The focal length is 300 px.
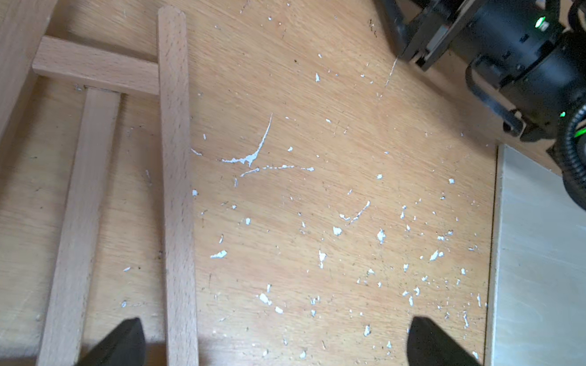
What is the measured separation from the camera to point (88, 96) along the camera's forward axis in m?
0.17

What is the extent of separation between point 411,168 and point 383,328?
0.490ft

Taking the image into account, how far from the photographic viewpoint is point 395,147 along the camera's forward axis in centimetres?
31.5

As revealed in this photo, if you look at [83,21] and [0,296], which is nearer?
[0,296]

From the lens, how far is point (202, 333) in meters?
0.21

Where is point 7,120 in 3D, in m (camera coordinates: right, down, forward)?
(-0.149, -0.031, 0.142)

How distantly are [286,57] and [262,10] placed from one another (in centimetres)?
4.3

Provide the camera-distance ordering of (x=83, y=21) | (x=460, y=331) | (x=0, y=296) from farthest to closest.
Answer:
1. (x=460, y=331)
2. (x=83, y=21)
3. (x=0, y=296)

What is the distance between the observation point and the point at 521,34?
0.23 metres

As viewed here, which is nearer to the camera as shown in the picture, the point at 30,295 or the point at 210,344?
the point at 30,295

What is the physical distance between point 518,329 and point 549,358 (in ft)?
0.23

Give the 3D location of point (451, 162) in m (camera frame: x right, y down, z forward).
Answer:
(0.177, -0.023, 0.354)

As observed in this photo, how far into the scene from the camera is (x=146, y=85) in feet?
0.57

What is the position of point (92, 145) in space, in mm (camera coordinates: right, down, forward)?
(-122, -22, 171)

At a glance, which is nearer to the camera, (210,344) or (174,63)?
(174,63)

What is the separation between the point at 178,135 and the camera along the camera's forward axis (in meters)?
0.18

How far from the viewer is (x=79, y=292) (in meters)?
0.17

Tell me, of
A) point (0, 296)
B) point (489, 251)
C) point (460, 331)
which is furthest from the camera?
point (489, 251)

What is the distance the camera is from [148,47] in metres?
0.21

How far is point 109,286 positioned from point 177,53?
147mm

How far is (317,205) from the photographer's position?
0.27 metres

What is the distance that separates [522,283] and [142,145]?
0.45 m

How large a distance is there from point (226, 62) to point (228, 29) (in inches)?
1.09
